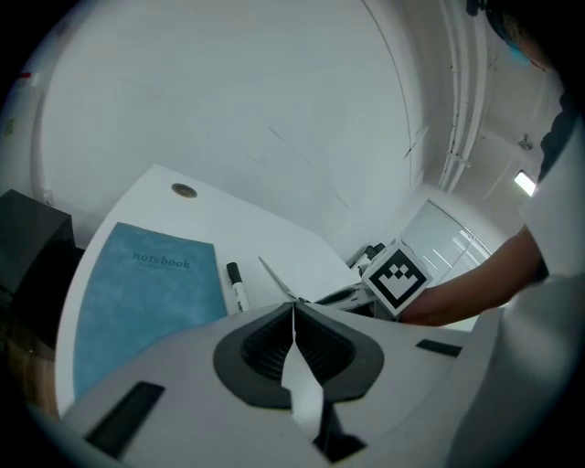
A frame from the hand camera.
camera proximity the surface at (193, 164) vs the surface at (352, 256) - the surface at (193, 164)
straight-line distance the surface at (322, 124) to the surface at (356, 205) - 34.7 inches
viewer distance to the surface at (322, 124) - 25.1 inches
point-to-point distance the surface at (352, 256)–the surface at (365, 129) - 76.5 inches
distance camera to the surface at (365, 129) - 30.3 inches
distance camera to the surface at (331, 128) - 26.5 inches
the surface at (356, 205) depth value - 51.5 inches
